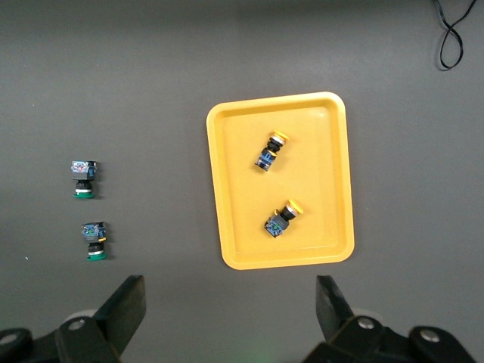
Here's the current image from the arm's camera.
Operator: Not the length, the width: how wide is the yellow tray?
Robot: 26 cm.
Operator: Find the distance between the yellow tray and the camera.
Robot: 59 cm.
